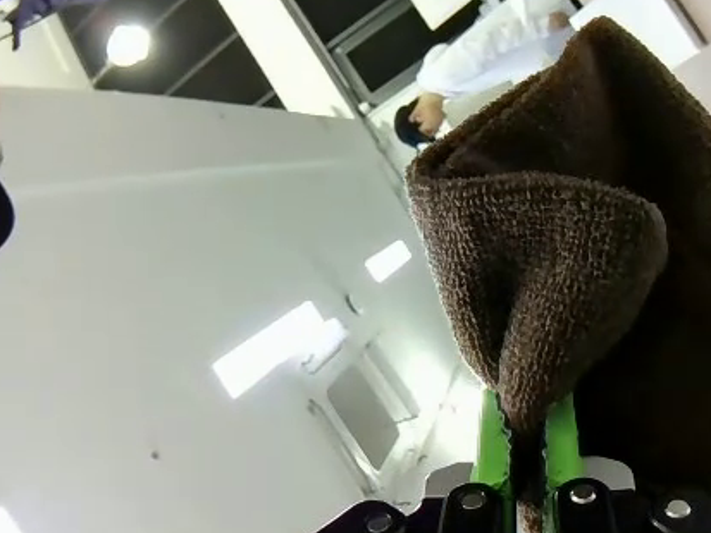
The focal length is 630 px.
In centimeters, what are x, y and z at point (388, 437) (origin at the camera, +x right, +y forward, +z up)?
(16.7, 329.0, -92.1)

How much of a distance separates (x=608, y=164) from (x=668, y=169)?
0.046ft

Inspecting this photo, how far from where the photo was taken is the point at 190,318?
260.0cm

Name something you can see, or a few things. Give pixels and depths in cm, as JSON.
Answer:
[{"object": "cloth", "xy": [636, 296], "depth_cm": 11.3}]

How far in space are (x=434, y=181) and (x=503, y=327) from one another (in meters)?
0.033

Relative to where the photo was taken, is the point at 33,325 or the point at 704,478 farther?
the point at 33,325

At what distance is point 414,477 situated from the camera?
3.249 metres

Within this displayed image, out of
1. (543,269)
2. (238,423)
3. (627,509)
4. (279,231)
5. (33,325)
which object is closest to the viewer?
(627,509)

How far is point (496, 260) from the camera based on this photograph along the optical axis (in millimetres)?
123

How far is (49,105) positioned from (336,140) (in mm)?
2976

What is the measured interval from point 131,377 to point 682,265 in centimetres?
226.3

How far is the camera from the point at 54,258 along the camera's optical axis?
2.150 meters

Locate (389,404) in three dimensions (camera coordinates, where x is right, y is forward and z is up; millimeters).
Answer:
(188, 3503, -787)

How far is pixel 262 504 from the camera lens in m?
2.312

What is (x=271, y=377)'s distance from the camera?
9.243 ft

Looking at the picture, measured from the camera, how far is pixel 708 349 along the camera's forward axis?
12.3 centimetres

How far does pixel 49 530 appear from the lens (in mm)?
1569

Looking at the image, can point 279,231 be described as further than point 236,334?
Yes
